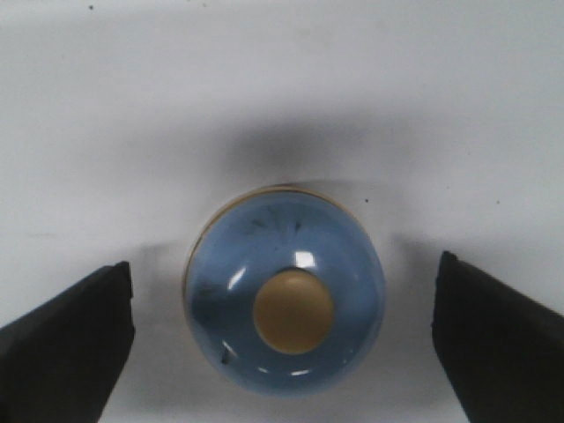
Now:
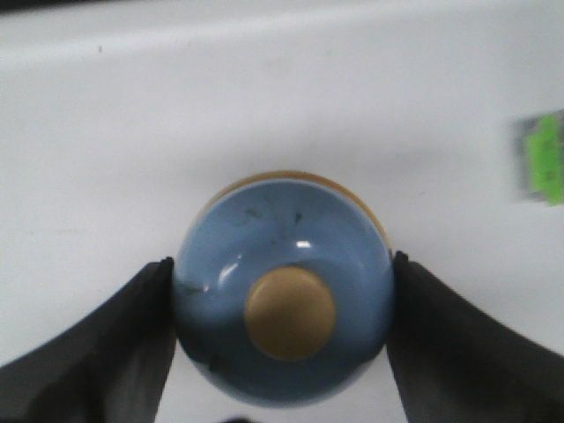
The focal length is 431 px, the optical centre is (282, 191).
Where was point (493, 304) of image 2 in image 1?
out of view
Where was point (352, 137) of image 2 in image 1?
[424, 126]
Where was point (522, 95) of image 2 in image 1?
out of view
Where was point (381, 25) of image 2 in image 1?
out of view
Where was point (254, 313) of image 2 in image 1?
moved
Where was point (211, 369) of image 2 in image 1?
on the gripper
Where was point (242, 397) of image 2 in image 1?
moved
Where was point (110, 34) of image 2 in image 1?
out of view
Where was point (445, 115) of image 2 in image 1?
[544, 104]
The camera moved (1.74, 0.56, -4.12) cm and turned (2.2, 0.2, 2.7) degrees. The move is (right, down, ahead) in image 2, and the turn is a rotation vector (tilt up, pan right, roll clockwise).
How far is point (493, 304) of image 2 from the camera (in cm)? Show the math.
Same point in image 1: out of view, so can't triangulate
Estimated depth ≈ 19.8 cm
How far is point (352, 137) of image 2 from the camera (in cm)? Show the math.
Same point in image 1: (424, 126)
Lens distortion: small
Corrected for the turn = (424, 126) rotated by (-2.2, -0.2, -2.7) degrees = (419, 136)
Shift in x = 419 − 352 = 67 px
Pixels from centre = 419 − 282 = 137 px
Depth = (focal length × move right − pixels from centre × move ahead) ÷ shift = (431 × 1.74 − 137 × (-4.12)) ÷ 67 = (749.94 − (-564.44)) ÷ 67 = 1314.38 ÷ 67 = 19.6 cm
